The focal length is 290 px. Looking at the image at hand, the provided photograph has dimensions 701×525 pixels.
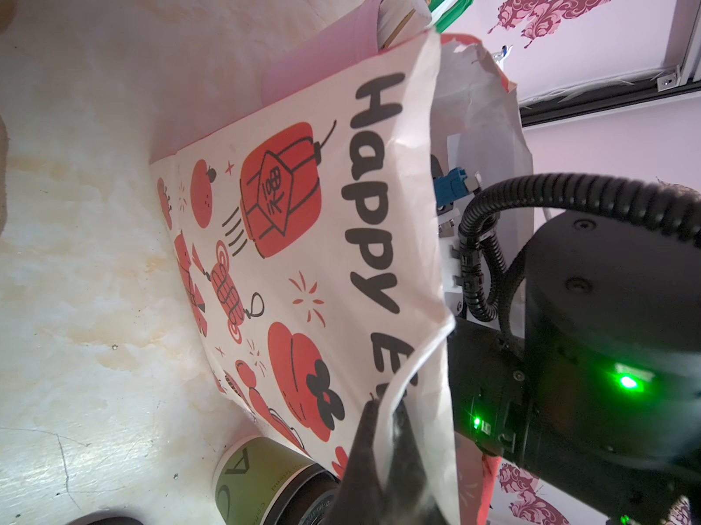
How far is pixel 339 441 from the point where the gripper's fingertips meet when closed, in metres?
0.042

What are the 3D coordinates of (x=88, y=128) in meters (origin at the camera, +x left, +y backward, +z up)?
(0.187, -0.230, 0.091)

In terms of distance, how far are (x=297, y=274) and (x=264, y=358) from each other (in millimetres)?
66

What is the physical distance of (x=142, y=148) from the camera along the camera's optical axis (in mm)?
253

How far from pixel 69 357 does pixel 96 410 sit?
4.3 cm

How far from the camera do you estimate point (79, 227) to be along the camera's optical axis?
231 mm

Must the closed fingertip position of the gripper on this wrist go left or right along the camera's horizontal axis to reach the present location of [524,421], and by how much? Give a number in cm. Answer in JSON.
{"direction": "right", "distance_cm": 6.3}

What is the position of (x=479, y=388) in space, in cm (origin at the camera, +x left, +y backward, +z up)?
(-6.0, -13.2, -5.4)

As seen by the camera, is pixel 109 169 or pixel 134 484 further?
pixel 134 484

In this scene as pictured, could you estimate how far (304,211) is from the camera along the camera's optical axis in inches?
4.34

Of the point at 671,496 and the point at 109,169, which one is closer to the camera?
the point at 671,496

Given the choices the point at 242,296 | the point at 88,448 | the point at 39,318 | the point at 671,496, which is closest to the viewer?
the point at 671,496

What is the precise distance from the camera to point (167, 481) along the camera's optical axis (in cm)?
28.2

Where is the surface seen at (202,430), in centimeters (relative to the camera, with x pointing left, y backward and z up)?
(13.7, -30.0, -14.8)

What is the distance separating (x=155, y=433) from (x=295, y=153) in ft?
0.913

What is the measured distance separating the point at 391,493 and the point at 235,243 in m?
0.129

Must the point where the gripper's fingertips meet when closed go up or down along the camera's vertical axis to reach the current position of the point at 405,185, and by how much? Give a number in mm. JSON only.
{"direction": "up", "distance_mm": 67}

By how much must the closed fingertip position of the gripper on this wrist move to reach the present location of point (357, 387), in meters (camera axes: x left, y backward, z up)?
(0.006, -0.013, 0.005)

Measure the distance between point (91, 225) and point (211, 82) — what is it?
155 mm

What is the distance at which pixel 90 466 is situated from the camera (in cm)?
24.5

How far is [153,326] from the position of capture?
266 millimetres

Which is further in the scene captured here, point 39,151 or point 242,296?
point 39,151

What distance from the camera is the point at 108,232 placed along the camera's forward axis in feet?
0.795

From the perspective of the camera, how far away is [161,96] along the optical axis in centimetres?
25.9

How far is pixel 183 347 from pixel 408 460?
27.0 centimetres

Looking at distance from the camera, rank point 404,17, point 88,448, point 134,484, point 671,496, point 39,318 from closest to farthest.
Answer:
point 671,496, point 404,17, point 39,318, point 88,448, point 134,484

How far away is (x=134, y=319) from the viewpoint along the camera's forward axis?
10.10 inches
